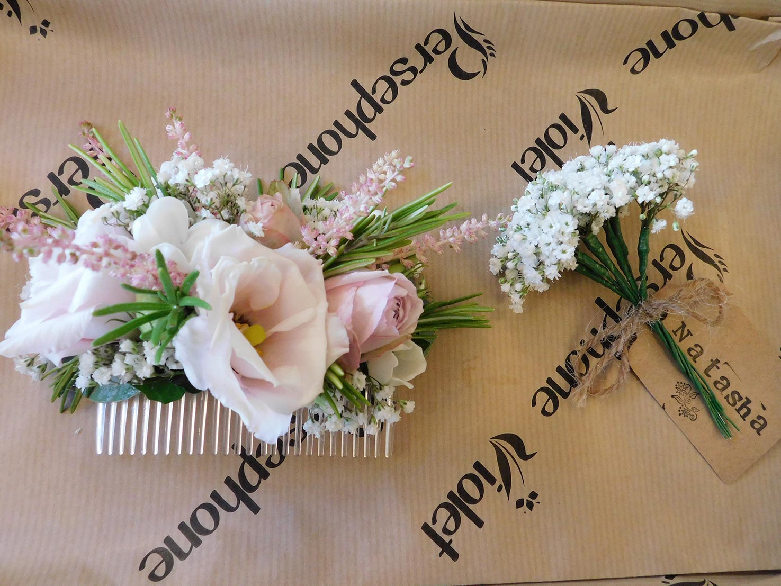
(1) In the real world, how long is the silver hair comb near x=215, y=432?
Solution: Somewhere around 9.3 centimeters.
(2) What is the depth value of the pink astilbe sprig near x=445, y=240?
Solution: Somewhere near 18.1 centimeters.
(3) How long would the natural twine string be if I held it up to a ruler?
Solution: I'd put the natural twine string at 6.3 centimeters.
